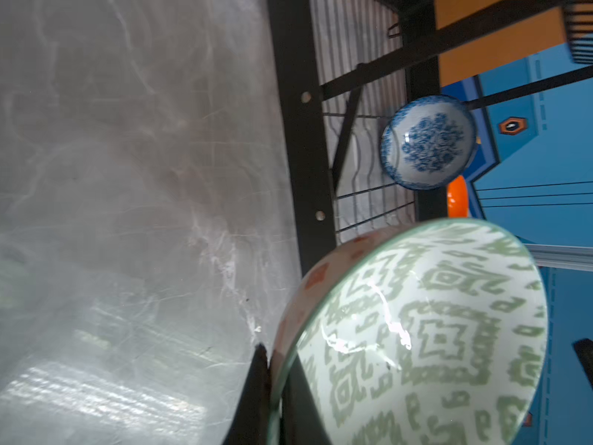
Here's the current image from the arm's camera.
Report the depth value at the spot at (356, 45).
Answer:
approximately 352 mm
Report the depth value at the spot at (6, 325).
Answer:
approximately 132 mm
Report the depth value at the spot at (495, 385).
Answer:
approximately 122 mm
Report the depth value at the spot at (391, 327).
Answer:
approximately 129 mm
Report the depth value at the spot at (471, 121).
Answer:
approximately 332 mm
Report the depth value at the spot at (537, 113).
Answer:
approximately 516 mm
